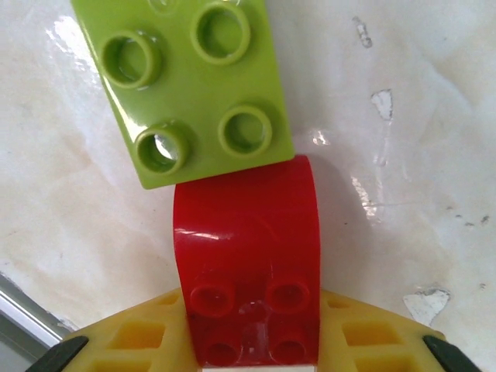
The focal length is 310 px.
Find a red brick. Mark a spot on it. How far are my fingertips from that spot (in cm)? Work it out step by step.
Where the fingertips would meet: at (250, 304), depth ≈ 9.3 cm
Red brick: at (246, 232), depth ≈ 6.5 cm
Forward = object depth - fingertip depth = 6.5 - 9.3 = -2.8 cm
Right of the fingertips ≈ -0.1 cm
Down from the fingertips ≈ -2.6 cm
Straight-line distance = √(forward² + right² + down²) = √((-2.8)² + (-0.1)² + (-2.6)²) = 3.8 cm
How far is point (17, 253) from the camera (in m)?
0.094
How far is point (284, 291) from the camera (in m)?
0.069
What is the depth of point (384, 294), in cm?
9.1
